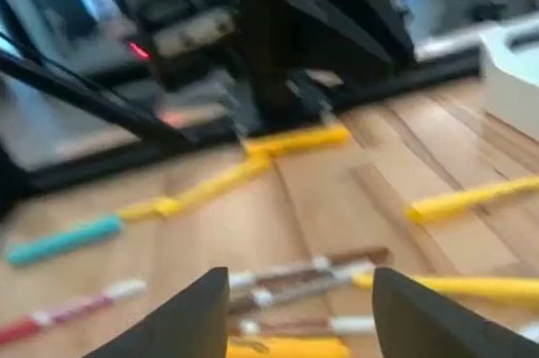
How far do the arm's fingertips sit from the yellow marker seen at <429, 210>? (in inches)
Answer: 10.0
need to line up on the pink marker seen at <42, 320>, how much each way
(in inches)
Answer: left 7.6, down 5.6
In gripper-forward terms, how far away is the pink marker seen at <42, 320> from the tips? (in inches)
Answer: 7.4
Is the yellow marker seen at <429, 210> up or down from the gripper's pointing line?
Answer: down
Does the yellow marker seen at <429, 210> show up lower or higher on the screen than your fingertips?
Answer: higher
